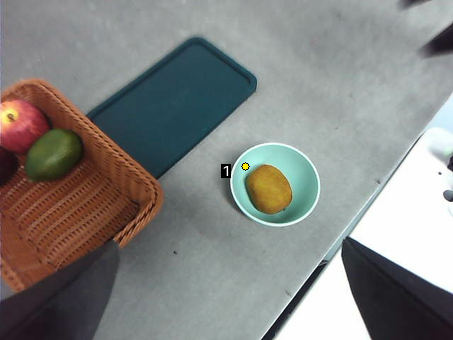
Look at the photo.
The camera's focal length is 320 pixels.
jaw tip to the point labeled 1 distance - 0.35 m
